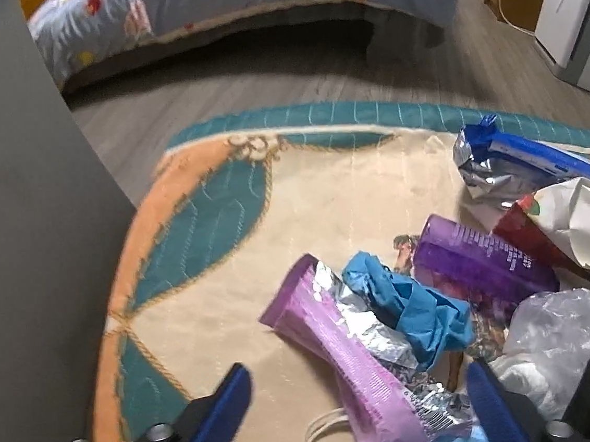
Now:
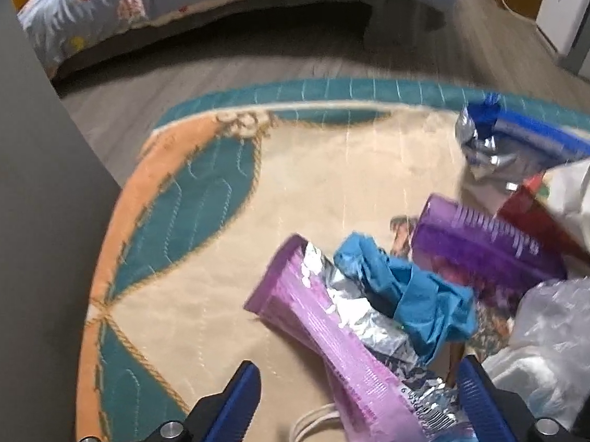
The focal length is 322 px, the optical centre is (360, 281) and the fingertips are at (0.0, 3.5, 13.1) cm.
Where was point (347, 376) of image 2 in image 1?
[355, 380]
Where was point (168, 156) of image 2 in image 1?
[182, 177]
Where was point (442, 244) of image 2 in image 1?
[442, 260]
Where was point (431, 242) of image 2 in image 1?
[432, 259]
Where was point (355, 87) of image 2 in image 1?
[359, 110]
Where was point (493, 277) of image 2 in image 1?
[490, 291]
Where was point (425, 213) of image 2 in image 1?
[426, 232]
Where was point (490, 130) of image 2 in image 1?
[485, 151]
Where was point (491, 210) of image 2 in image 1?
[487, 227]
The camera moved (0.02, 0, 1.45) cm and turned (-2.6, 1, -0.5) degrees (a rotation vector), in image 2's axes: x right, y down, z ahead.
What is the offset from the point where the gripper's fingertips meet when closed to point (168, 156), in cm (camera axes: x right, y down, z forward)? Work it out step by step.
In image 1: (182, 177)
Lens distortion: too large to triangulate
Depth by eye ≈ 19.7 cm
Right of the camera ≈ -14.4 cm
Down from the camera ≈ -9.4 cm
Offset = (right, down, depth) − fingertips = (-14.4, -9.4, 19.7) − (0.0, 3.5, 13.1) = (-14.4, -12.9, 6.6) cm
Would the fingertips close on that exact spot? no
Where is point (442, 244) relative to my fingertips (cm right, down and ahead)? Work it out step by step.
In image 1: (442, 260)
Lens distortion: small
With the camera's turn undone = (442, 260) rotated by (2.6, -1, 0.5) degrees = (437, 246)
Shift in x = 437 − 442 = -5 px, too small to triangulate
Depth by eye ≈ 16.2 cm
Right of the camera ≈ 4.3 cm
Down from the camera ≈ -1.9 cm
Offset = (right, down, depth) − fingertips = (4.3, -1.9, 16.2) − (0.0, 3.5, 13.1) = (4.3, -5.4, 3.1) cm
Would the fingertips close on that exact spot? no
